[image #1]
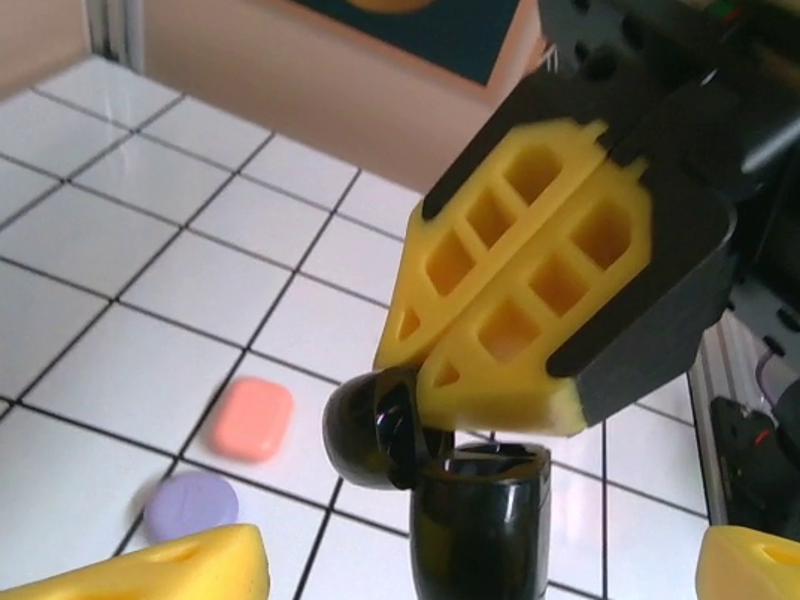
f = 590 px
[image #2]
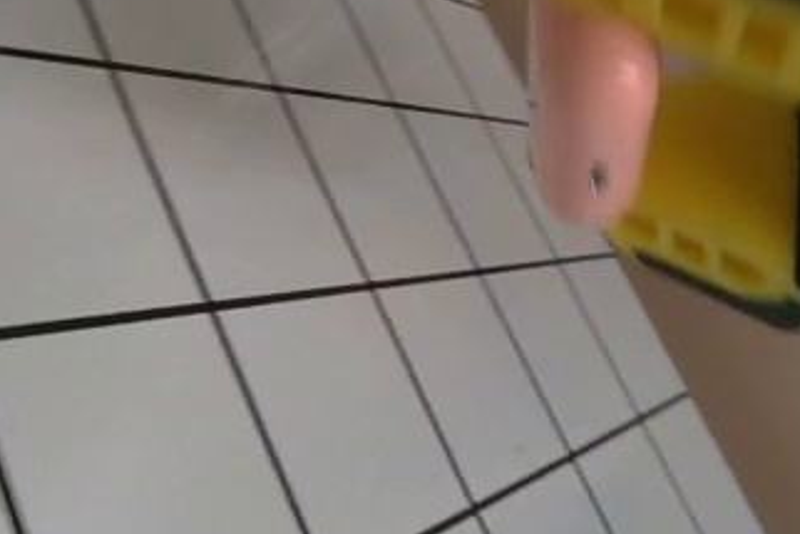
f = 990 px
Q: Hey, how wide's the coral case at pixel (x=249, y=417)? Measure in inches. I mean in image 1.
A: I'd say 1.7 inches.
